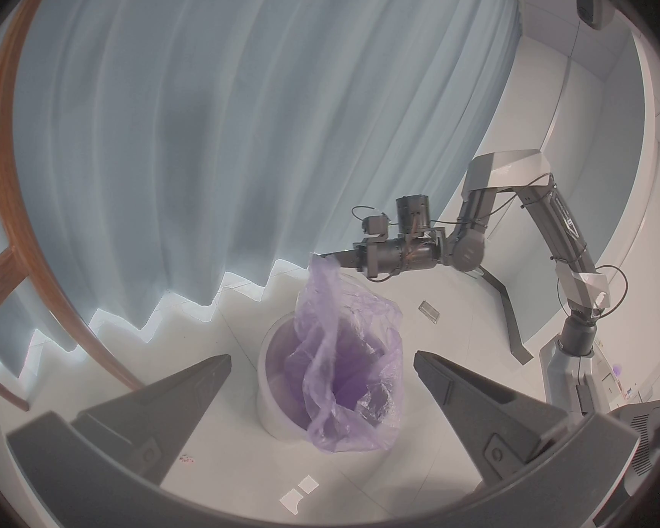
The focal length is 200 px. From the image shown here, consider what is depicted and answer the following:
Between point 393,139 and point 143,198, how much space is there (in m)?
0.765

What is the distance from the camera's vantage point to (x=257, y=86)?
29.5 cm

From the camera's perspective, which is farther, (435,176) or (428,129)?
(435,176)

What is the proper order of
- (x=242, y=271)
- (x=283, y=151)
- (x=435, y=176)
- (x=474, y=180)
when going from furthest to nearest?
(x=435, y=176) > (x=242, y=271) > (x=283, y=151) > (x=474, y=180)

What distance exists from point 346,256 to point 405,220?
0.110m

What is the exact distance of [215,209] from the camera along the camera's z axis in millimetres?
360

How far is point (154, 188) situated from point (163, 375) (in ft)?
1.403

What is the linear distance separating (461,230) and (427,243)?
0.061 metres

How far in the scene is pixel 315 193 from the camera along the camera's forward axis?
0.628 meters

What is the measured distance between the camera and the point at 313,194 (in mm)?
630

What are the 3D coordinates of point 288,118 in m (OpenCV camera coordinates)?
(-0.086, -0.313, 0.358)

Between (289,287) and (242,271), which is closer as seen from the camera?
(242,271)

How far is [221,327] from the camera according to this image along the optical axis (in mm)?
501

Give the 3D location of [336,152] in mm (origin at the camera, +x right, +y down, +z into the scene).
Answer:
(22, -336, 546)

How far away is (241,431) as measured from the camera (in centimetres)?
31.9

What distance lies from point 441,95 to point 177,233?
3.582 ft

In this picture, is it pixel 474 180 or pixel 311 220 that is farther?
pixel 311 220

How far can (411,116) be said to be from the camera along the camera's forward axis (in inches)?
23.44

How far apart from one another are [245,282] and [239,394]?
0.377 metres

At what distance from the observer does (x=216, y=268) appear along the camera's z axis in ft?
1.578

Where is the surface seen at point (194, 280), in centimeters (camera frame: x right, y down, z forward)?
(-34.3, 4.4, 43.5)

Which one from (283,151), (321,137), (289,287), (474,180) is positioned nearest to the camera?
(474,180)

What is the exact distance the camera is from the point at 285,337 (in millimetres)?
345
